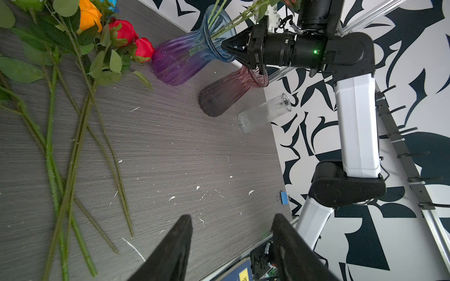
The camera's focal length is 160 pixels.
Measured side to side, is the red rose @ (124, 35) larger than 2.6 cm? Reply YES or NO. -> YES
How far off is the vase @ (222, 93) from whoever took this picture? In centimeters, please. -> 47.2 cm
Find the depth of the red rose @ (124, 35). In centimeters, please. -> 34.9 cm
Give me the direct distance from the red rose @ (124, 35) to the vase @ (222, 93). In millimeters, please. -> 262 mm
